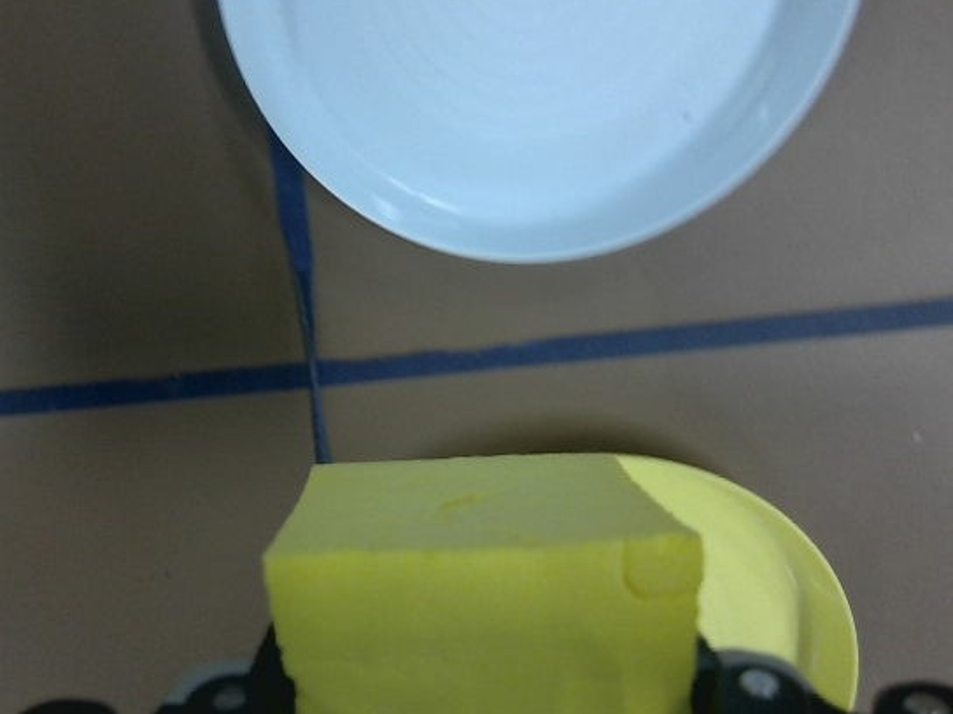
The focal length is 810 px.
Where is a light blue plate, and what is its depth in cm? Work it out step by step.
Location: (524, 77)
Edge pixels: (246, 77), (825, 77)
Span in pixels = 825 - 246 = 579 px
Actual span ≈ 17.9 cm
Distance = focal length × actual span / span in pixels = 810 × 17.9 / 579 = 25.0 cm
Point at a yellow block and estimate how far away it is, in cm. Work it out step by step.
Location: (494, 594)
Edge pixels: (270, 593), (696, 593)
Span in pixels = 696 - 270 = 426 px
Actual span ≈ 6.2 cm
Distance = focal length × actual span / span in pixels = 810 × 6.2 / 426 = 11.8 cm
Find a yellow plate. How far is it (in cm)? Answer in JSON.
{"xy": [775, 601], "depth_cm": 29.8}
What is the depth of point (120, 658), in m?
0.32
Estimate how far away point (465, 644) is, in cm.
12.4
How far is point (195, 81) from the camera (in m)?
0.26
